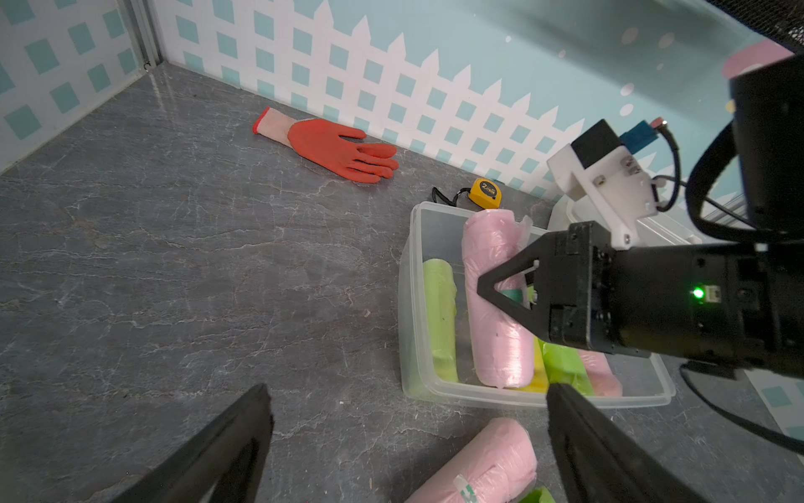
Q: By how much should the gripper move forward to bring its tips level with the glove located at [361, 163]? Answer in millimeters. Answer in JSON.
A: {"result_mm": 406}
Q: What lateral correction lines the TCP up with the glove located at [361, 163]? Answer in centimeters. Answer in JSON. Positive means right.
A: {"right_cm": -7.2}
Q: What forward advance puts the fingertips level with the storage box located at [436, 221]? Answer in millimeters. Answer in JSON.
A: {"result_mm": 258}
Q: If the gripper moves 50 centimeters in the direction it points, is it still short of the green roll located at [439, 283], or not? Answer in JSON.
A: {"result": false}
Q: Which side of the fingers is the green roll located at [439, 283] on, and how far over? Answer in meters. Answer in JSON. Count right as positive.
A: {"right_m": 0.040}
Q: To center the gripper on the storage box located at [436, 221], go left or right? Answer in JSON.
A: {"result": "right"}
